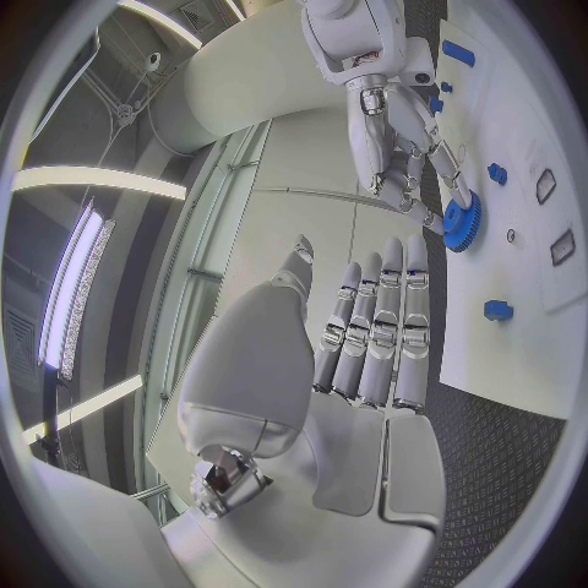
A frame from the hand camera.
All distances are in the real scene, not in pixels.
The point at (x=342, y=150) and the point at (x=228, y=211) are 1391 millimeters apart.
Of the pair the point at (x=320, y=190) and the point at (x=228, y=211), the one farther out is the point at (x=228, y=211).
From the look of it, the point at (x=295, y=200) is 1078 millimeters from the camera.
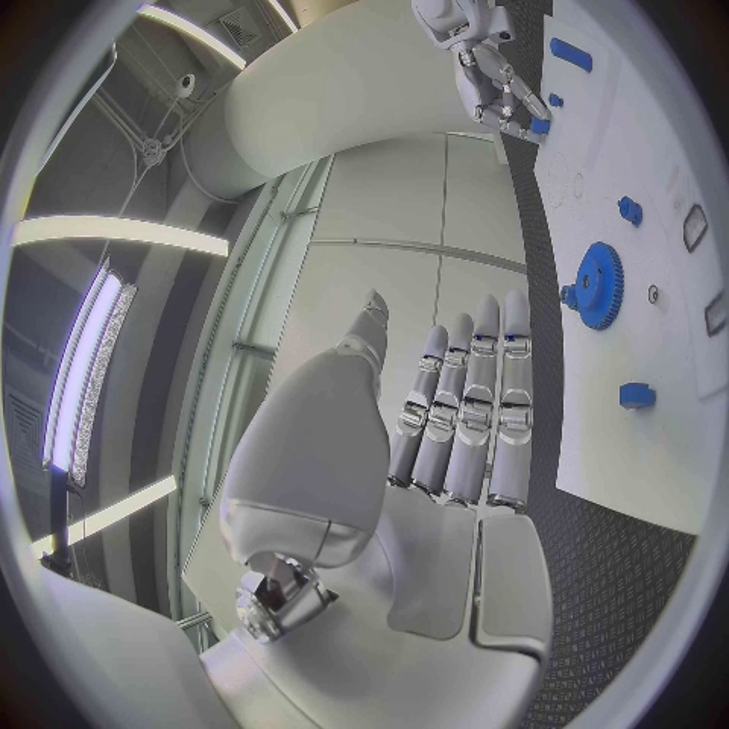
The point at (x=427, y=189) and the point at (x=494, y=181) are 435 millimeters apart.
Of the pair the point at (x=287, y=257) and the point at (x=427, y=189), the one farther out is the point at (x=287, y=257).
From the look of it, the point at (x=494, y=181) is 915 millimeters from the camera.
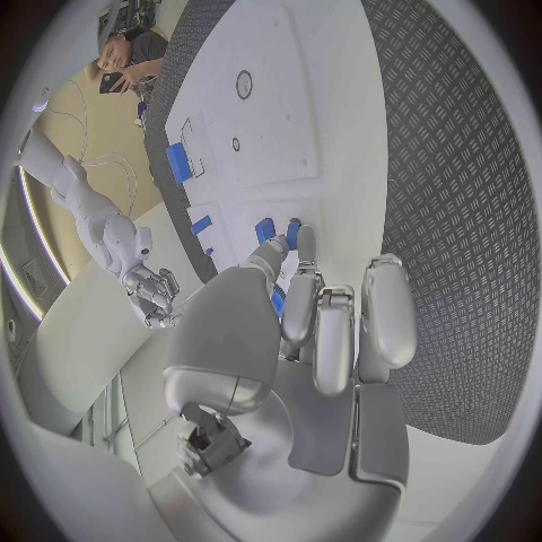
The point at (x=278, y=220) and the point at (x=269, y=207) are 15 millimeters apart.
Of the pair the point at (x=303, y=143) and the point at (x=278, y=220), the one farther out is the point at (x=278, y=220).
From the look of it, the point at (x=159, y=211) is 1156 millimeters from the camera.
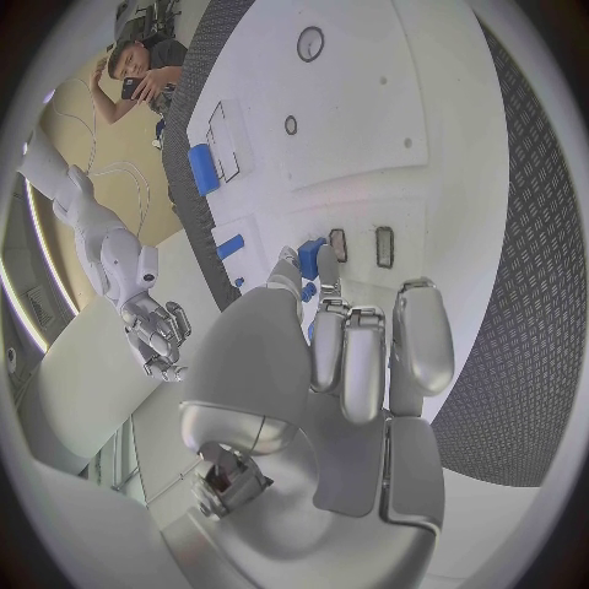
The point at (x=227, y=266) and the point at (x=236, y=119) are 212 millimeters apart.
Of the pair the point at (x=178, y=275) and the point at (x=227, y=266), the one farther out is the point at (x=178, y=275).
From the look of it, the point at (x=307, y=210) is 130 millimeters from the camera.
